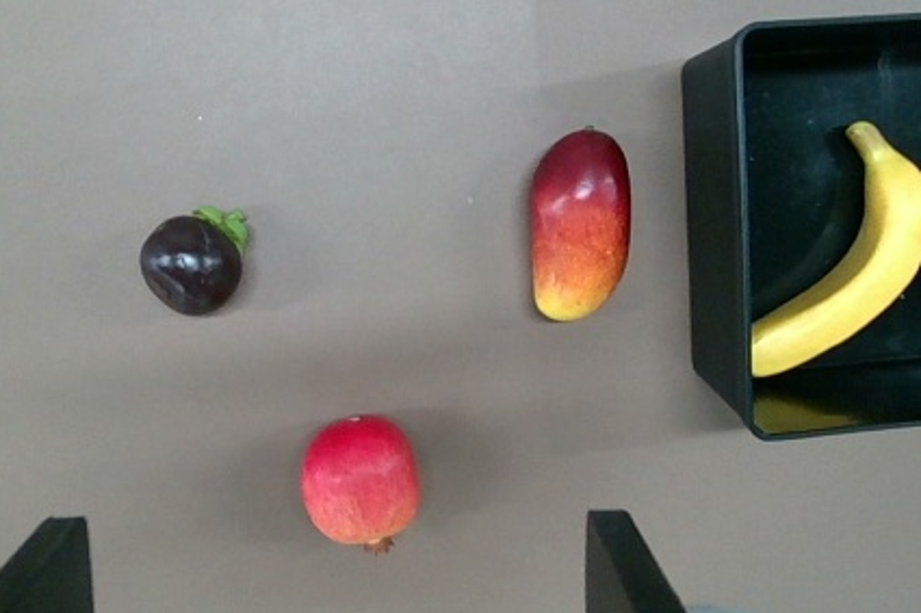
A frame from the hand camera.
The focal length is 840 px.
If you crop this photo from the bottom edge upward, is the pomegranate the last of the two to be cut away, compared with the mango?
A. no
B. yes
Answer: A
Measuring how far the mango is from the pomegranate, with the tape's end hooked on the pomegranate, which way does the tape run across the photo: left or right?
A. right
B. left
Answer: A
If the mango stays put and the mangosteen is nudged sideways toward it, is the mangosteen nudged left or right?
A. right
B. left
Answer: A
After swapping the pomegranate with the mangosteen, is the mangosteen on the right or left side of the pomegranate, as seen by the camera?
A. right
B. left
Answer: A
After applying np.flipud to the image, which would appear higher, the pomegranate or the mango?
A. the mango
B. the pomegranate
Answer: B
